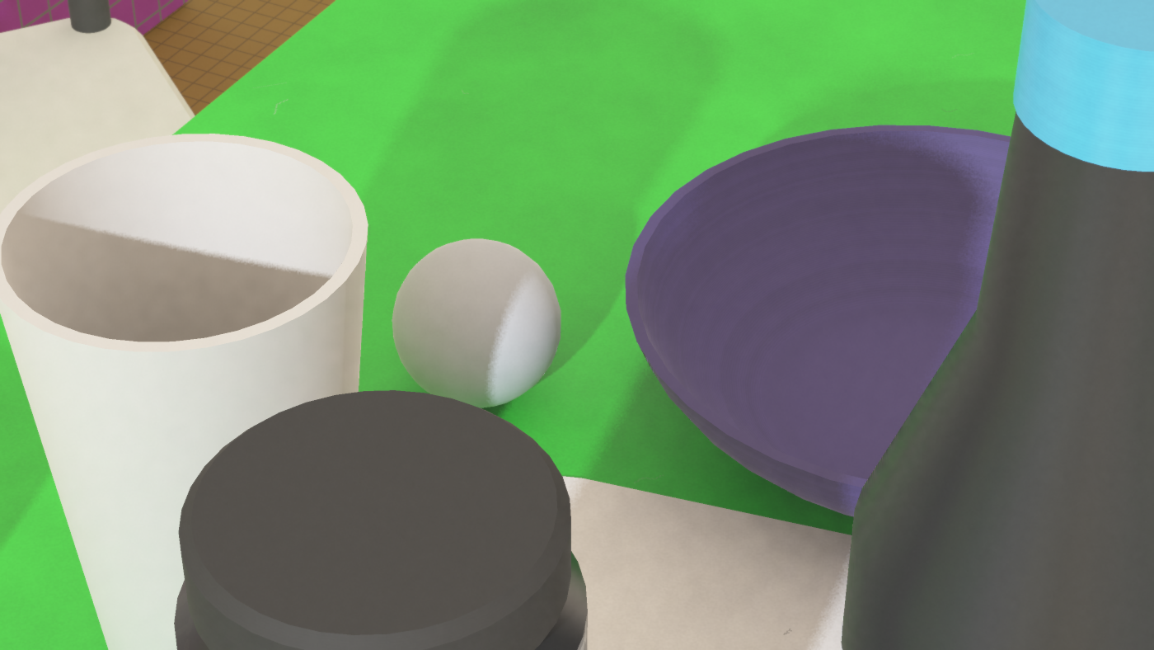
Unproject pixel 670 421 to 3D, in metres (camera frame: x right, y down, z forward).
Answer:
(0.024, 0.024, 0.580)

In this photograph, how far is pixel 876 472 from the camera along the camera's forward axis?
1.124 feet

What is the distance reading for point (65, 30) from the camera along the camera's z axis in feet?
5.250

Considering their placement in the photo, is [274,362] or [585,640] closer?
[585,640]

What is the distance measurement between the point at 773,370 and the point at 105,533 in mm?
197

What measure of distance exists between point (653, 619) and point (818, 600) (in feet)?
0.127

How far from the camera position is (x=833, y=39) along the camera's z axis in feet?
2.406

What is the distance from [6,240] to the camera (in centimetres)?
45.0

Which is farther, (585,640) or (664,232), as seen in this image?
(664,232)

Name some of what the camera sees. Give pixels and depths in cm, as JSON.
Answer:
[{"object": "ball", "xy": [476, 322], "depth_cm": 55.6}]

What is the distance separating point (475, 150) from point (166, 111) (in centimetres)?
87.4

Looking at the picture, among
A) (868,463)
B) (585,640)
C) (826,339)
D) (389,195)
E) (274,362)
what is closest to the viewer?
(585,640)

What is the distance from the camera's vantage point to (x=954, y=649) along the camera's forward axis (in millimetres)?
322

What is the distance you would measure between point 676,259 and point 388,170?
0.121 meters

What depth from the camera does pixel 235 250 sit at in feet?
1.606

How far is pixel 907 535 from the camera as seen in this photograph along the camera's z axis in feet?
1.070

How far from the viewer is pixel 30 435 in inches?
22.63

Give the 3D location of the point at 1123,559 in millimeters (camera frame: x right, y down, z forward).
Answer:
(75, 32, 311)
